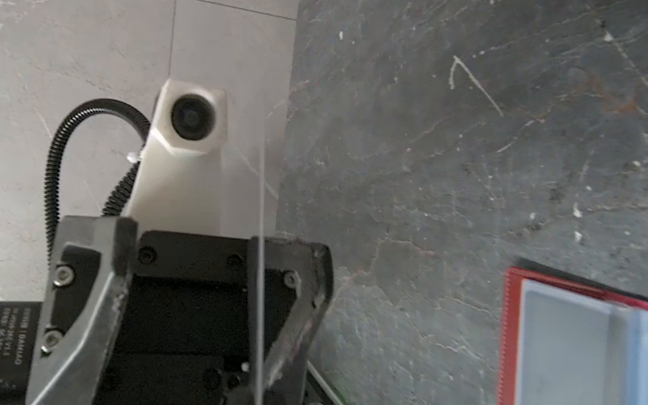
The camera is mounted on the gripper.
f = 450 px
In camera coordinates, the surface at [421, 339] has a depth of 40 cm.
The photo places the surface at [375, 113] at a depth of 47 cm.
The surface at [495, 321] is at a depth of 34 cm.
